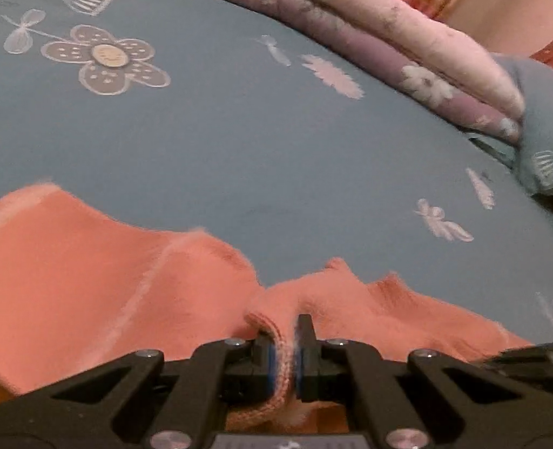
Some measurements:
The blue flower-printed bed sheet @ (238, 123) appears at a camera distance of 489 mm.
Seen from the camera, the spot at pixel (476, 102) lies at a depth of 1006 mm.
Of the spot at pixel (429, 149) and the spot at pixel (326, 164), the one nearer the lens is the spot at pixel (326, 164).
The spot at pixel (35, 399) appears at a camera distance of 65 mm.
